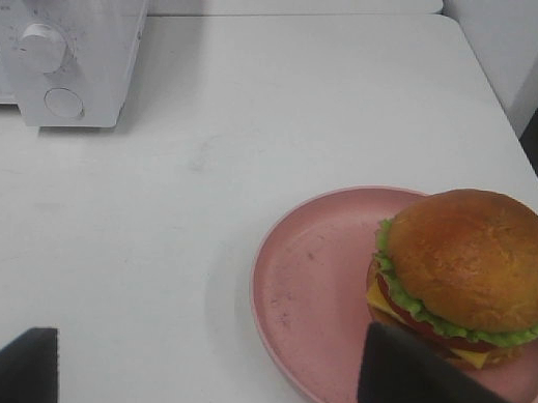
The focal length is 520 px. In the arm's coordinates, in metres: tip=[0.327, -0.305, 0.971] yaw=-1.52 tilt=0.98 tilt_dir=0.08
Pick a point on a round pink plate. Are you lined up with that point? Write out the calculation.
Round pink plate: pixel (313, 291)
Spot straight below the gripper: below the picture
Error right in the picture ≈ 0.080 m
Error up in the picture ≈ 0.147 m
Picture right, in the arm's axes = (cos(yaw), sin(yaw)) = (cos(-1.52), sin(-1.52)) = (0.051, -0.999)
Picture up, in the arm's axes = (-sin(yaw), cos(yaw)) = (0.999, 0.051)
Move = error right × picture right + error up × picture up = 0.080 × (0.051, -0.999) + 0.147 × (0.999, 0.051) = (0.151, -0.072) m
Target = tip + move = (0.327, -0.305) + (0.151, -0.072) = (0.478, -0.377) m
Length of the move = √(0.151² + (-0.072)²) = 0.167 m
Lined up (within 0.02 m)? 0.167 ≥ 0.02, so no
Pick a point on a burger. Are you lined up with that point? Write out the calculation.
Burger: pixel (460, 274)
Spot straight below the gripper: below the picture
Error right in the picture ≈ 0.147 m
Error up in the picture ≈ 0.111 m
Picture right, in the arm's axes = (cos(yaw), sin(yaw)) = (cos(-1.52), sin(-1.52)) = (0.051, -0.999)
Picture up, in the arm's axes = (-sin(yaw), cos(yaw)) = (0.999, 0.051)
Move = error right × picture right + error up × picture up = 0.147 × (0.051, -0.999) + 0.111 × (0.999, 0.051) = (0.118, -0.141) m
Target = tip + move = (0.327, -0.305) + (0.118, -0.141) = (0.445, -0.446) m
Length of the move = √(0.118² + (-0.141)²) = 0.184 m
Lined up (within 0.02 m)? 0.184 ≥ 0.02, so no
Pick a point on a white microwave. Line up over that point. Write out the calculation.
White microwave: pixel (55, 62)
Spot straight below the gripper: below the picture
Error right in the picture ≈ -0.130 m
Error up in the picture ≈ 0.331 m
Picture right, in the arm's axes = (cos(yaw), sin(yaw)) = (cos(-1.52), sin(-1.52)) = (0.051, -0.999)
Picture up, in the arm's axes = (-sin(yaw), cos(yaw)) = (0.999, 0.051)
Move = error right × picture right + error up × picture up = -0.130 × (0.051, -0.999) + 0.331 × (0.999, 0.051) = (0.324, 0.147) m
Target = tip + move = (0.327, -0.305) + (0.324, 0.147) = (0.651, -0.158) m
Length of the move = √(0.324² + 0.147²) = 0.356 m
Lined up before the move (within 0.02 m)? 0.356 ≥ 0.02, so no
